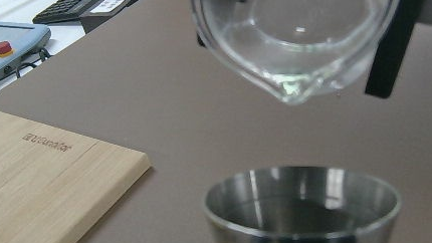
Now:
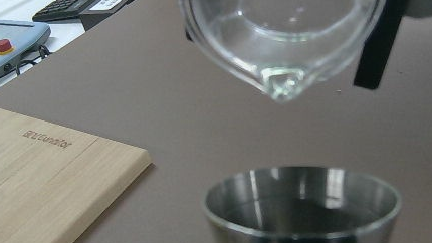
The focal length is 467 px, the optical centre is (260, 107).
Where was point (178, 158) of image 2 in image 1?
[178, 161]
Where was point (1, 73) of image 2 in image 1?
[1, 76]
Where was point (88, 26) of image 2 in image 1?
[89, 28]
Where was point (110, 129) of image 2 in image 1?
[109, 132]
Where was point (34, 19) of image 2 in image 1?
[34, 21]
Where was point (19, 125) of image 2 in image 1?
[19, 127]
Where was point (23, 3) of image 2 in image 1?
[24, 5]
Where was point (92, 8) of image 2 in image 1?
[93, 10]
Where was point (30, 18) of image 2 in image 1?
[30, 20]
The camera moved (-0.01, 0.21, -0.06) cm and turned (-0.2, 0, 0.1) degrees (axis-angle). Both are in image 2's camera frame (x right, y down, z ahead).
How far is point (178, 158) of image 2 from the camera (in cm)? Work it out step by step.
Match in image 1: (178, 161)
Lens distortion: small
Without the rotation = (178, 161) rotated by (0.2, 0, -0.1) degrees = (178, 159)
Parallax in y = 159 − 158 = 1 px, too small to triangulate
Depth by eye ≈ 46.1 cm
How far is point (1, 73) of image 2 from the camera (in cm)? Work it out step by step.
Match in image 1: (1, 76)
Lens distortion: small
Without the rotation = (1, 76) rotated by (0.2, 0, -0.1) degrees = (1, 75)
Parallax in y = 75 − 73 = 2 px, too small to triangulate
Depth by eye ≈ 87.9 cm
